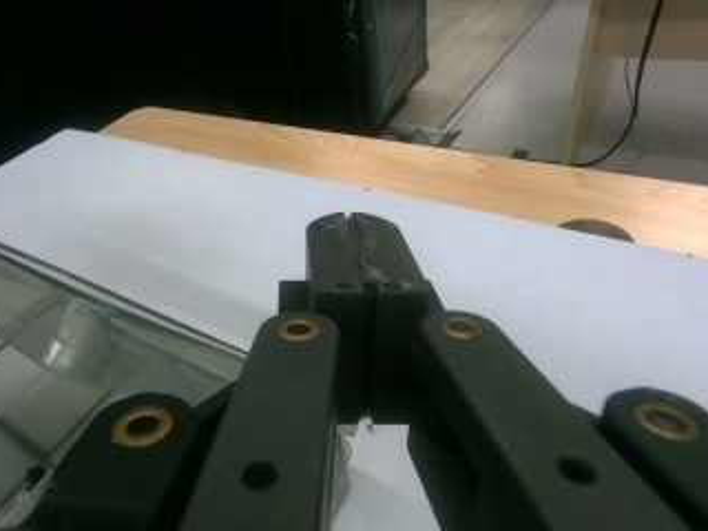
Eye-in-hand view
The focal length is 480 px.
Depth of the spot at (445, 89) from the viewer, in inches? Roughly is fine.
81 in
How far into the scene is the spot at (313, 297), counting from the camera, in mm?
87 mm
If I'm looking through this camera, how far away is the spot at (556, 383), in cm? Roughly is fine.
23 cm
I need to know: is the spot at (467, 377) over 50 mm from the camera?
yep
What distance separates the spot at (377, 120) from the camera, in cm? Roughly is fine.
164 cm
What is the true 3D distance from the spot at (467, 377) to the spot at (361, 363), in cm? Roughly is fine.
3 cm
